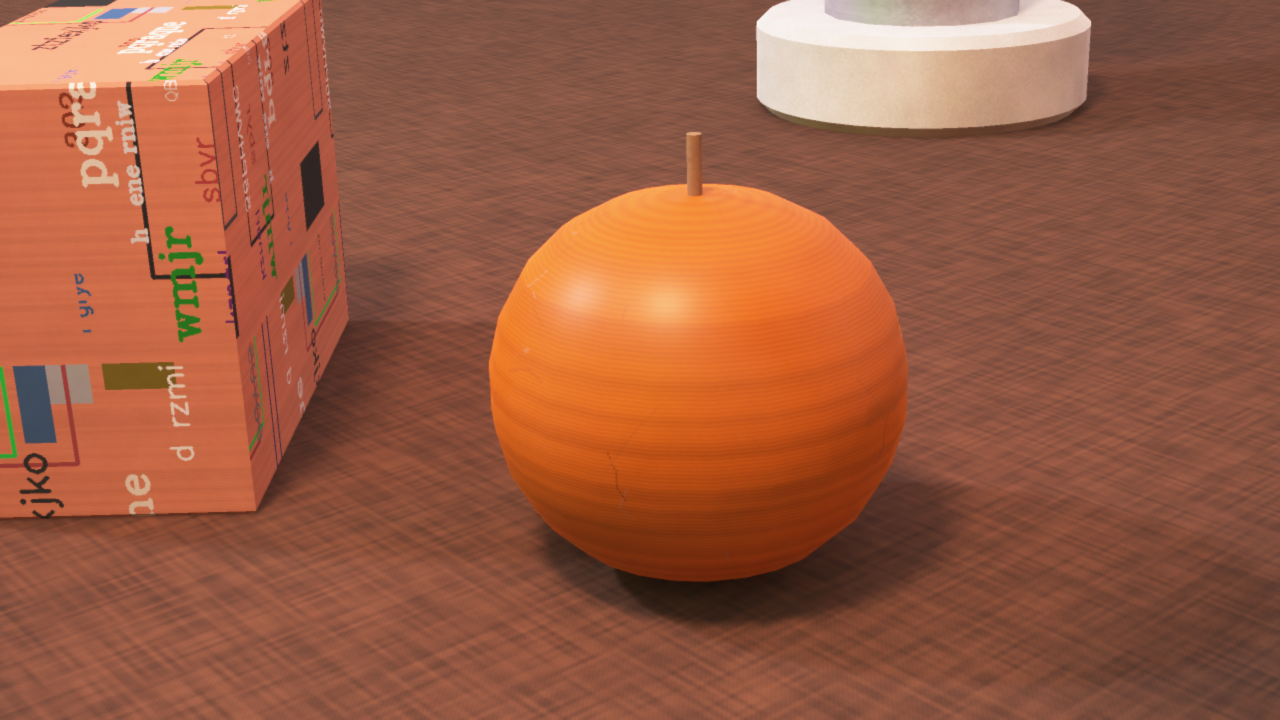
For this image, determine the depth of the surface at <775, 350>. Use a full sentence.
The camera sees the surface at <775, 350> at a depth of 25.9 cm.
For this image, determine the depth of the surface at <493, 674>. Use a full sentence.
The camera sees the surface at <493, 674> at a depth of 26.6 cm.
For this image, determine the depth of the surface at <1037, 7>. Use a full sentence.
The camera sees the surface at <1037, 7> at a depth of 64.2 cm.
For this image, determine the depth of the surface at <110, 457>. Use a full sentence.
The camera sees the surface at <110, 457> at a depth of 31.9 cm.
